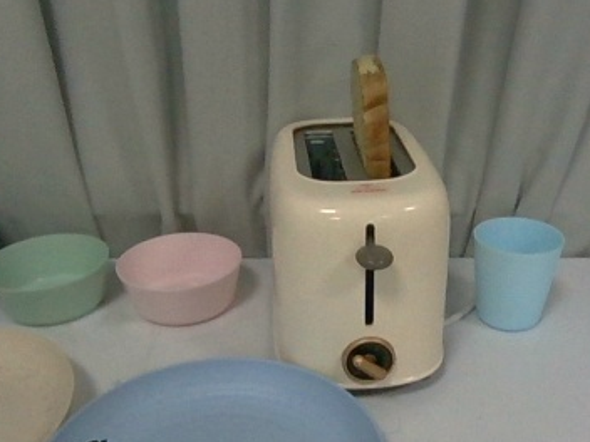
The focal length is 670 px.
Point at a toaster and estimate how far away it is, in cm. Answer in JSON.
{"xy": [357, 241], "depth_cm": 44.7}
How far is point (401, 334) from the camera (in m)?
0.485
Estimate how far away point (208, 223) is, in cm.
68.7
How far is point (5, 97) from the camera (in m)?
0.606
